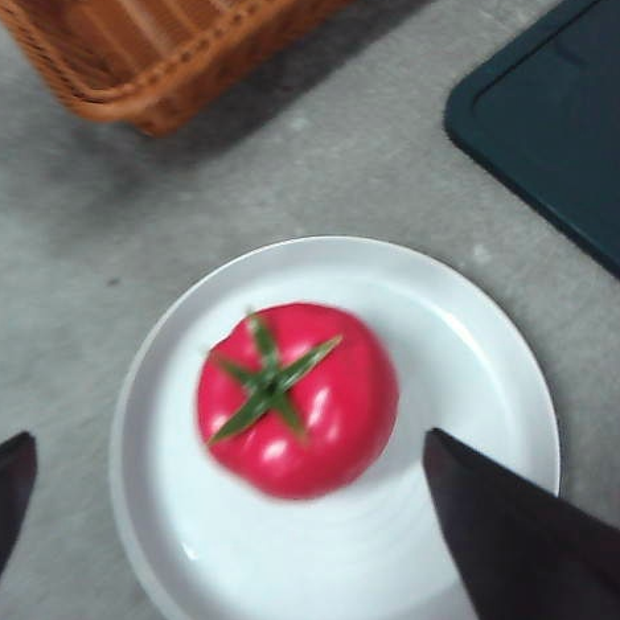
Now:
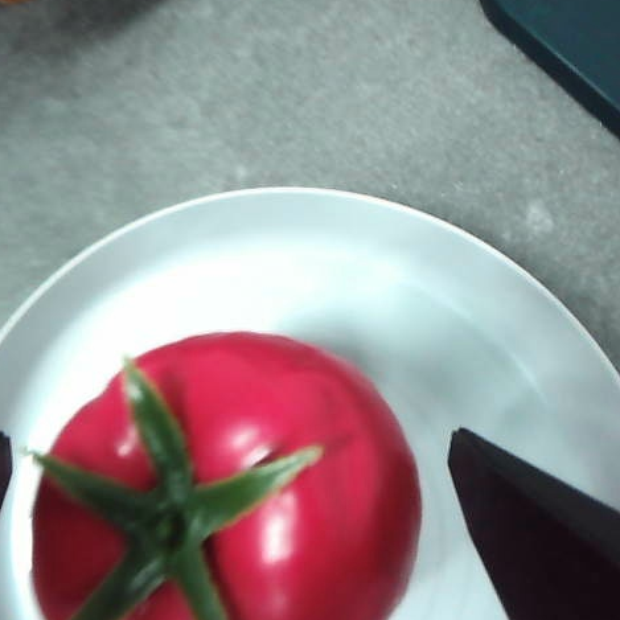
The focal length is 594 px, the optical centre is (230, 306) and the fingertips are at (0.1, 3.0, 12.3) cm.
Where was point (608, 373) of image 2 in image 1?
[516, 338]
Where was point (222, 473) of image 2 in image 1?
[295, 359]
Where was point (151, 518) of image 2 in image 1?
[263, 379]
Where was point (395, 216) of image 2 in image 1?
[391, 251]
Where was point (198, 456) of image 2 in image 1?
[283, 353]
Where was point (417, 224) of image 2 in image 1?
[404, 255]
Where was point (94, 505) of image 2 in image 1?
[234, 378]
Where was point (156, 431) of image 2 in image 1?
[263, 343]
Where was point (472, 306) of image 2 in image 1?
[438, 302]
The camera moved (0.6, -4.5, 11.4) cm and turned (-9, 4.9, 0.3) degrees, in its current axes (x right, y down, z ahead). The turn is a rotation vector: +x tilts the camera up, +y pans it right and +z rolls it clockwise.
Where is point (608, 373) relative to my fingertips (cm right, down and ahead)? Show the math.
In image 1: (516, 338)
Lens distortion: small
Without the rotation = (516, 338) rotated by (9, -4.9, -0.3) degrees = (457, 244)
Shift in x = 457 - 608 = -151 px
Pixels from centre = 457 - 230 = 227 px
Depth = (focal length · move right - pixels from centre · move ahead) / shift = (594 · 0.6 - 227 · 11.4) / (-151) = (356.4 - 2587.8) / (-151) = -2231.4 / (-151) = 14.8 cm
Right of the camera = (x - centre x) · depth / focal length = (608 - 230) · 14.8 / 594 = 9.4 cm
Down from the camera = (y - centre y) · depth / focal length = (373 - 306) · 14.8 / 594 = 1.7 cm
From the fingertips = (right, down, depth) - fingertips = (9.4, 1.7, 14.8) - (0.1, 3.0, 12.3) = (9.3, -1.3, 2.5) cm
Between the fingers? no
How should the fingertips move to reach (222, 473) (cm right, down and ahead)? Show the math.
In image 1: (295, 359)
Lens distortion: small
Without the rotation = (295, 359) rotated by (9, -4.9, -0.3) degrees = (244, 265)
Shift in y = 265 - 473 = -208 px
Pixels from centre = 265 - 306 = -41 px
Depth = (focal length · move down - pixels from centre · move ahead) / shift = (594 · (-4.5) - (-41) · 11.4) / (-208) = (-2673 - (-467.4)) / (-208) = -2205.6 / (-208) = 10.6 cm
Right of the camera = (x - centre x) · depth / focal length = (222 - 230) · 10.6 / 594 = -0.1 cm
Down from the camera = (y - centre y) · depth / focal length = (473 - 306) · 10.6 / 594 = 3.0 cm
From the fingertips = (right, down, depth) - fingertips = (-0.1, 3.0, 10.6) - (0.1, 3.0, 12.3) = (-0.2, 0.0, -1.7) cm
Between the fingers? yes
